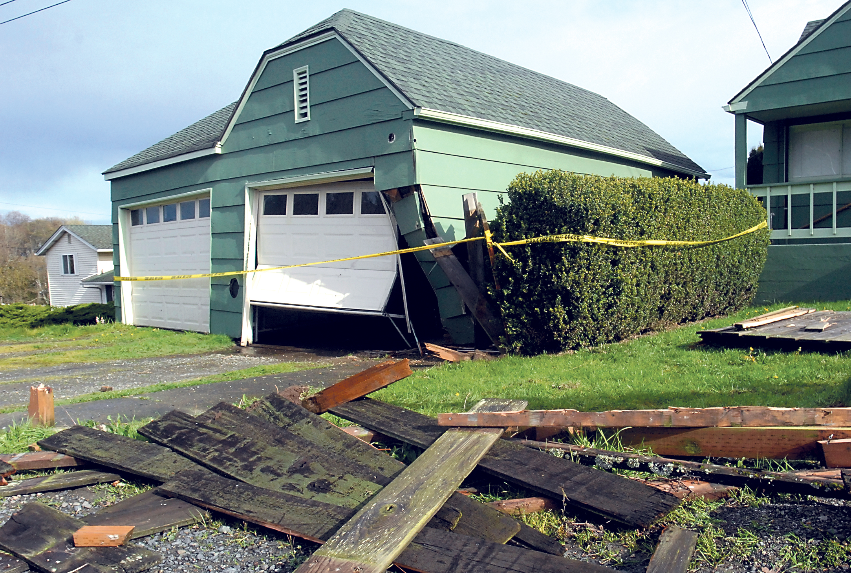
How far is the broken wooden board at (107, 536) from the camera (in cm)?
307.2
